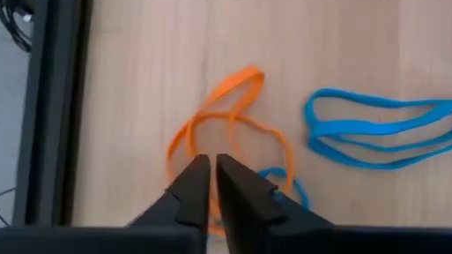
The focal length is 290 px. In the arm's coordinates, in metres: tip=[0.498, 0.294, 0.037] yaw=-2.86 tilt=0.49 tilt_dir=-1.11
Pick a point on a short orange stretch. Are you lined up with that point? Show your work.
Short orange stretch: at (250, 75)
Going straight down, the gripper lands at: (216, 168)
Error right in the image ≈ 0.017 m
Error up in the image ≈ 0.045 m
Image right, in the arm's axes = (cos(yaw), sin(yaw)) = (cos(-2.86), sin(-2.86)) = (-0.961, -0.278)
Image up, in the arm's axes = (-sin(yaw), cos(yaw)) = (0.278, -0.961)
Move = error right × image right + error up × image up = 0.017 × (-0.961, -0.278) + 0.045 × (0.278, -0.961) = (-0.004, -0.048) m
Goal = tip + move = (0.498, 0.294) + (-0.004, -0.048) = (0.494, 0.246) m
Distance to move = √((-0.004)² + (-0.048)²) = 0.048 m
Lined up (within 0.02 m)? 0.048 ≥ 0.02, so no
